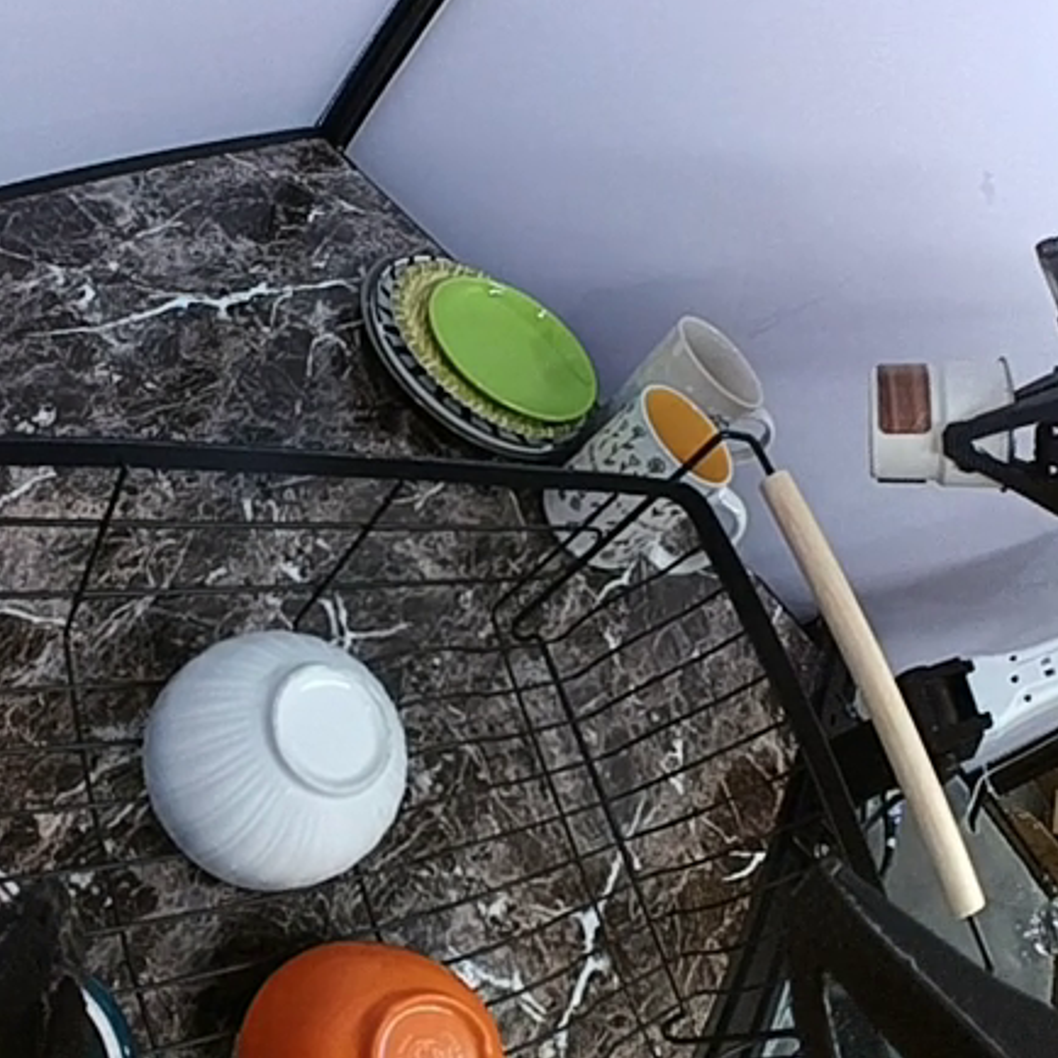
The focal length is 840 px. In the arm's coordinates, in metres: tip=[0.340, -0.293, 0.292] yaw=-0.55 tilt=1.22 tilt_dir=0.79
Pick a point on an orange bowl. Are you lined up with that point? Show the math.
Orange bowl: pixel (354, 1005)
Spot straight below the gripper: (126, 1011)
Error right in the image ≈ 0.093 m
Error up in the image ≈ 0.017 m
Image right, in the arm's axes = (cos(yaw), sin(yaw)) = (cos(-0.55), sin(-0.55)) = (0.853, -0.523)
Image up, in the arm's axes = (-sin(yaw), cos(yaw)) = (0.523, 0.853)
Move = error right × image right + error up × image up = 0.093 × (0.853, -0.523) + 0.017 × (0.523, 0.853) = (0.088, -0.034) m
Goal = tip + move = (0.340, -0.293) + (0.088, -0.034) = (0.428, -0.327) m
Length of the move = √(0.088² + (-0.034)²) = 0.094 m
Lined up (within 0.02 m)? 0.094 ≥ 0.02, so no
